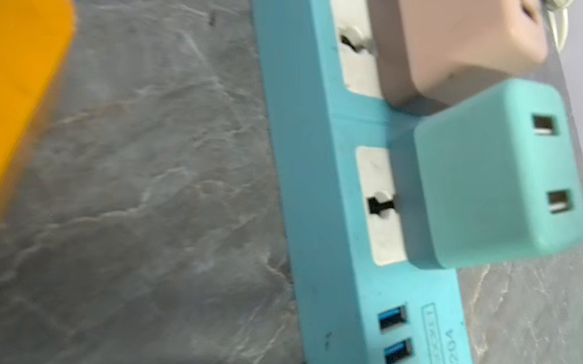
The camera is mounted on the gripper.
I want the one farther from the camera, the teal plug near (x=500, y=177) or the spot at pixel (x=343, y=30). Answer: the spot at pixel (x=343, y=30)
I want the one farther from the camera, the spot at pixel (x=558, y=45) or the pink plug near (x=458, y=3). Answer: the spot at pixel (x=558, y=45)
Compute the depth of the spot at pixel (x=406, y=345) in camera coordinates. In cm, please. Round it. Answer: 11 cm
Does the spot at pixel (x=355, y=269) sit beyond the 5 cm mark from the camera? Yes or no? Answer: yes
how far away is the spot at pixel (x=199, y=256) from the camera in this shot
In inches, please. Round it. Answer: 4 in
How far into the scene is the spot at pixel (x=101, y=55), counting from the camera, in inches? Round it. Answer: 4 in
